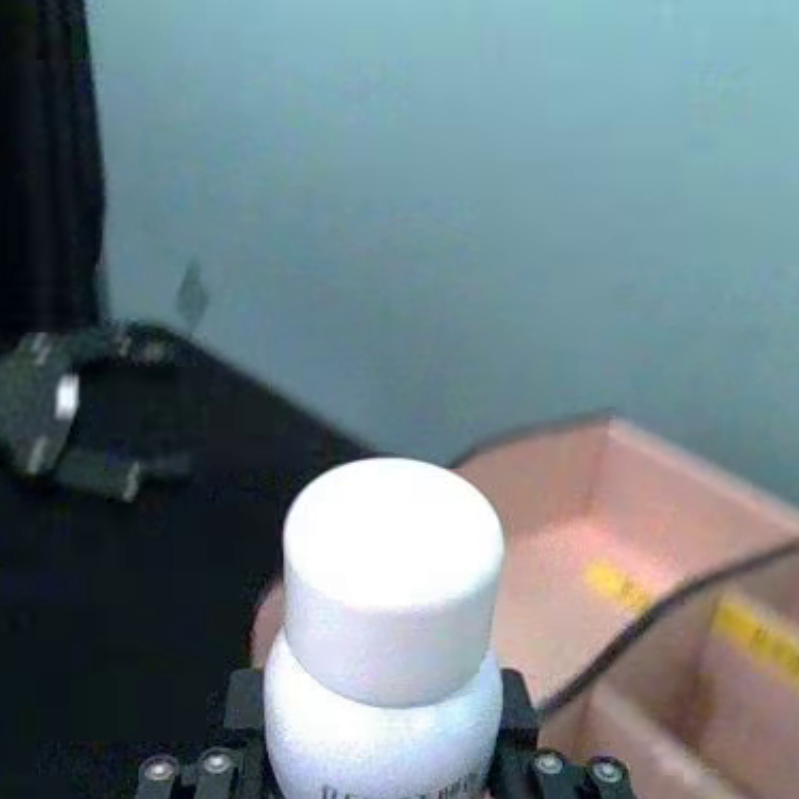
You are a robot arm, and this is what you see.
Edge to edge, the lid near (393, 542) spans 3.0 cm.
